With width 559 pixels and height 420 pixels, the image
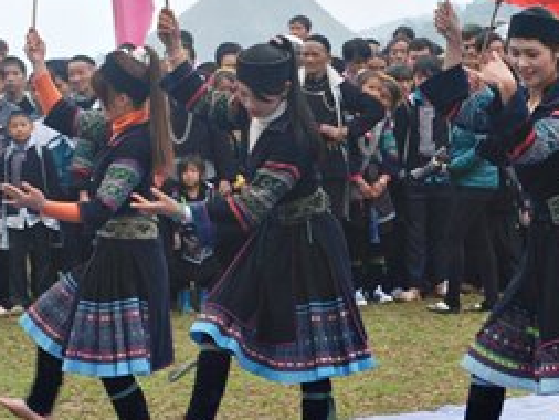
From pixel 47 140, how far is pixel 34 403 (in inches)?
247

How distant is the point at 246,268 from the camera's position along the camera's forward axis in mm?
6807

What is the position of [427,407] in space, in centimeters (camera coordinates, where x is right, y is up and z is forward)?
(79, -106, 887)

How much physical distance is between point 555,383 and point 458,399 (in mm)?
3292

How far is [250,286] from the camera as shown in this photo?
6.77 meters

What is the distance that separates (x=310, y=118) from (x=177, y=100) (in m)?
1.03

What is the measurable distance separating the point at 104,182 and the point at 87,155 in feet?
1.21

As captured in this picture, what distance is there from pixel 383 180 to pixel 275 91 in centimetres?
677

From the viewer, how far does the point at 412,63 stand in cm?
1471

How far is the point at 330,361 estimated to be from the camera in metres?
6.63

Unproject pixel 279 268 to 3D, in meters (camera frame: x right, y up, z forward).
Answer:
(0.00, -0.24, 6.71)

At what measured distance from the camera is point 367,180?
13716 millimetres

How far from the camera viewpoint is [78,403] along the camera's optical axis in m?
9.26

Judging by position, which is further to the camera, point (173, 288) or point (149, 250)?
point (173, 288)

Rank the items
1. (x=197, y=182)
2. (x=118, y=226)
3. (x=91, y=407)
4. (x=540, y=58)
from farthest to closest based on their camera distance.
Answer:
(x=197, y=182), (x=91, y=407), (x=118, y=226), (x=540, y=58)

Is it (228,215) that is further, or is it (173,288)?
(173,288)

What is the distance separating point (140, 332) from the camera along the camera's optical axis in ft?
23.4

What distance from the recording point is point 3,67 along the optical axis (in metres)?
14.5

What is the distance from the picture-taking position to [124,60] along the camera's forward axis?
7171 millimetres

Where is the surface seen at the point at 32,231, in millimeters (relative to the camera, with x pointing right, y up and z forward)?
(-2044, -177, 13956)

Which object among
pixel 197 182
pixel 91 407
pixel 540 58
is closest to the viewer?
pixel 540 58

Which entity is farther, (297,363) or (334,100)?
(334,100)

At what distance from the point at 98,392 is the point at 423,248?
192 inches
